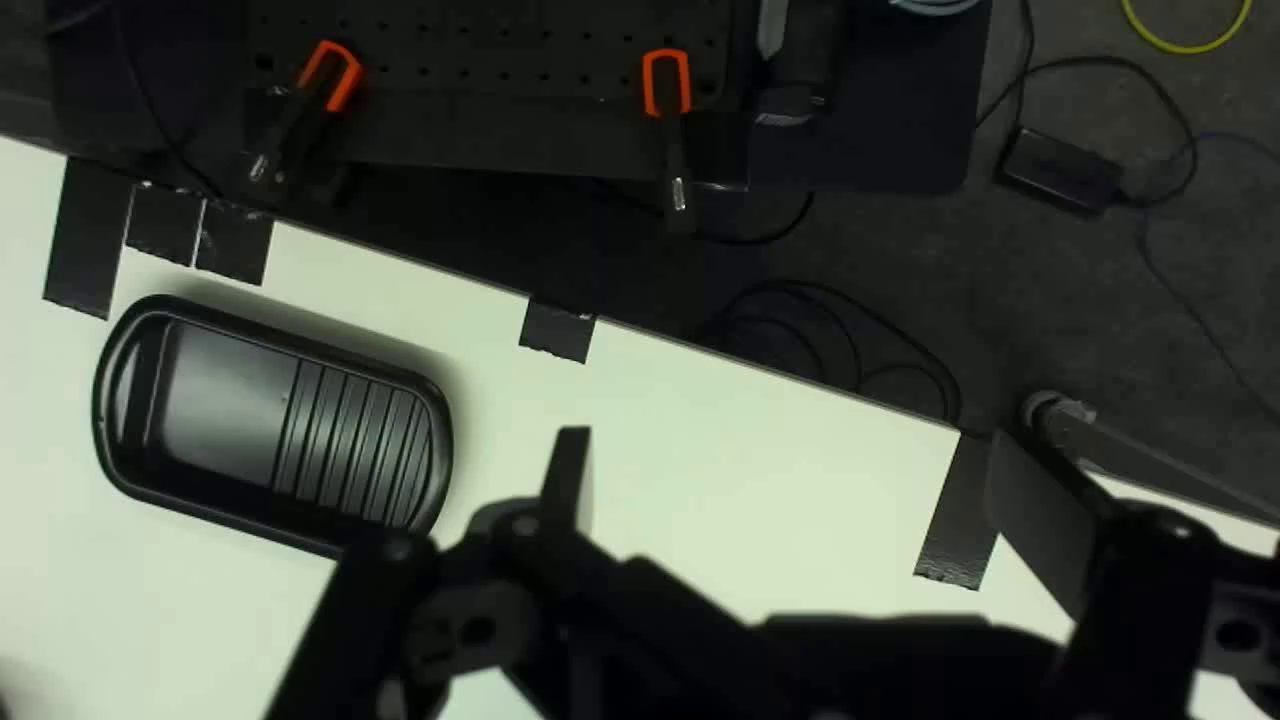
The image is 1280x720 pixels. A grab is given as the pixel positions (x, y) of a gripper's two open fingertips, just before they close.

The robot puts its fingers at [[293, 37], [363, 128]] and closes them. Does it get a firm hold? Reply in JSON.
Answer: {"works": true}

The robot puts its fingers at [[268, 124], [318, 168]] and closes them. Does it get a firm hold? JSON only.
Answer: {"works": true}

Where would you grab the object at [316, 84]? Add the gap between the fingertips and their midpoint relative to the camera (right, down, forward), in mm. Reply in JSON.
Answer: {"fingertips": [[279, 103], [334, 146]], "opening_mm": 45, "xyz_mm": [-229, -162, 500]}

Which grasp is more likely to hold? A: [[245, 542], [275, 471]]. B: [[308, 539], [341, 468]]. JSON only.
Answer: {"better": "A", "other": "off_balance"}

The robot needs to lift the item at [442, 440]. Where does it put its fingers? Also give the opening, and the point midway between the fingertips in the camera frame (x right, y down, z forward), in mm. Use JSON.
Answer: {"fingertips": [[281, 296], [291, 375]], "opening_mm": 58, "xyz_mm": [-256, -19, 527]}

